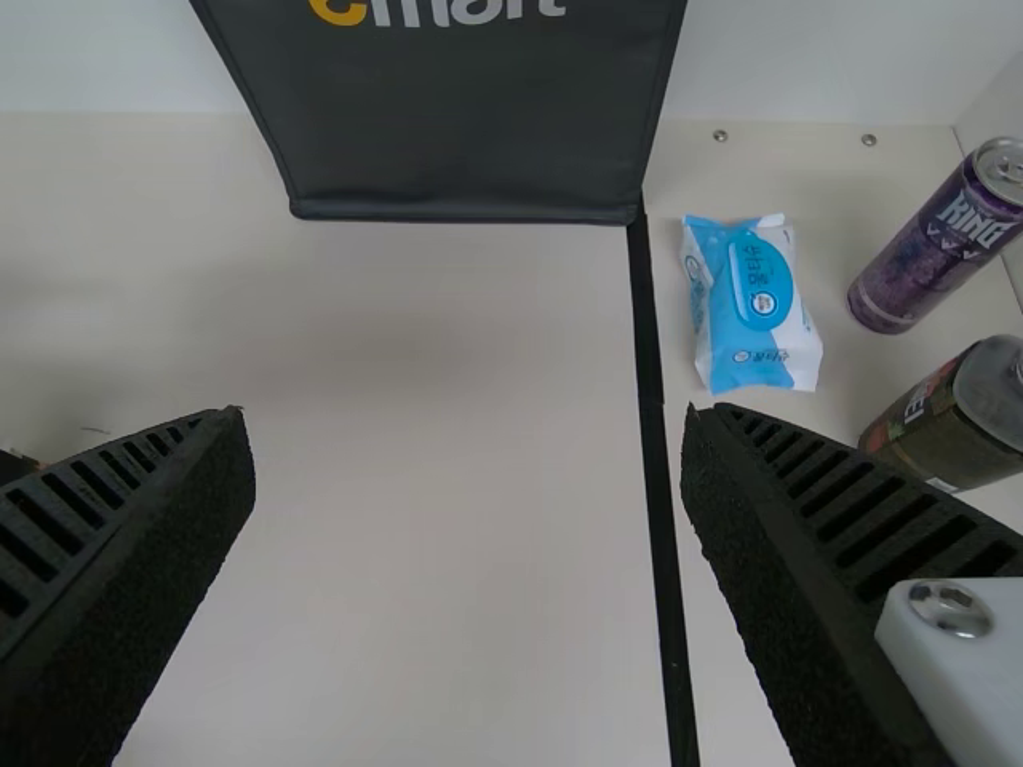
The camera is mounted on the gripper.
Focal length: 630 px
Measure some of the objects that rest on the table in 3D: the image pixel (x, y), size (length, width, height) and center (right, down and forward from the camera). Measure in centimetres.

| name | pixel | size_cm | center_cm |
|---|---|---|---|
| blue wet wipes pack | [752, 323] | [13.9, 8.5, 6.0] | [17.4, -6.0, 47.5] |

